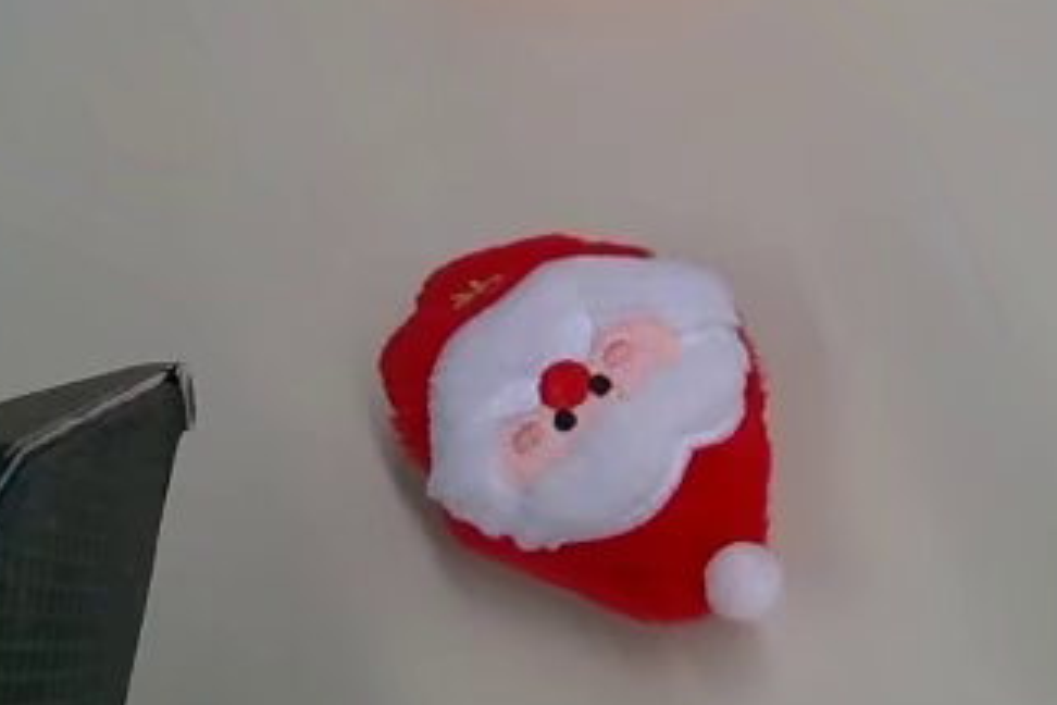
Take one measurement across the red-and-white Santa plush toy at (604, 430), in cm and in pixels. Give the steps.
True span ≈ 5.7 cm
Edge pixels: (407, 445), (765, 418)
Apparent span = √((765 - 407)² + (445 - 418)²) = 359 px
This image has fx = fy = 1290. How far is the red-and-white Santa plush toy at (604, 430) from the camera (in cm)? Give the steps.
Depth = focal length × true span / apparent span = 1290 × 5.7 / 359 = 20.5 cm
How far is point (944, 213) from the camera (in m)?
0.25
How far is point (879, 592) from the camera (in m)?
0.21
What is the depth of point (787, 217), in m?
0.26
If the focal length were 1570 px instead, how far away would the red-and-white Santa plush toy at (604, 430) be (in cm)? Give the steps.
Depth = focal length × true span / apparent span = 1570 × 5.7 / 359 = 24.9 cm
